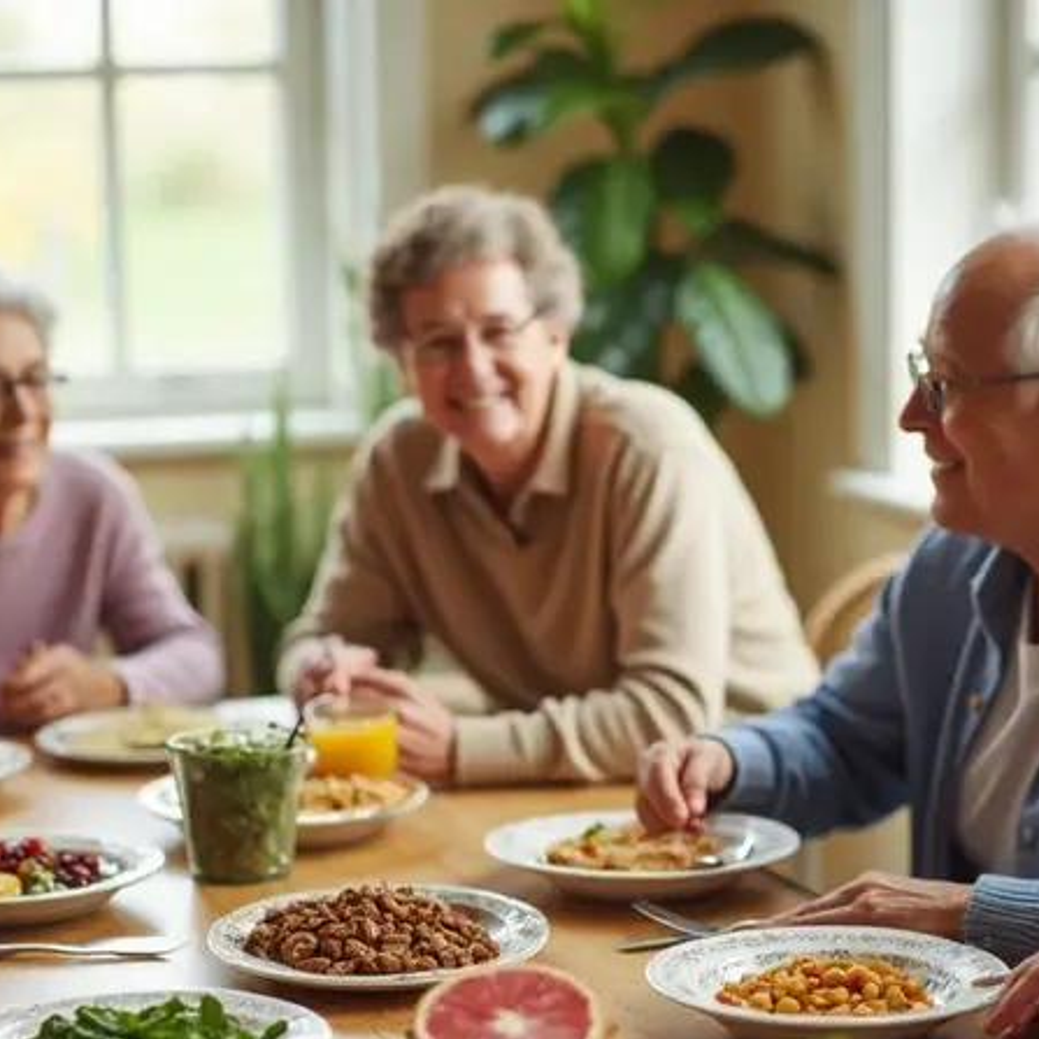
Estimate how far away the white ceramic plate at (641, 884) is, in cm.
240.4
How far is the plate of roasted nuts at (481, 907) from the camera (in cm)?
207.2
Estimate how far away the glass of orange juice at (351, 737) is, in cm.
273.6
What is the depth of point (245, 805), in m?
2.40
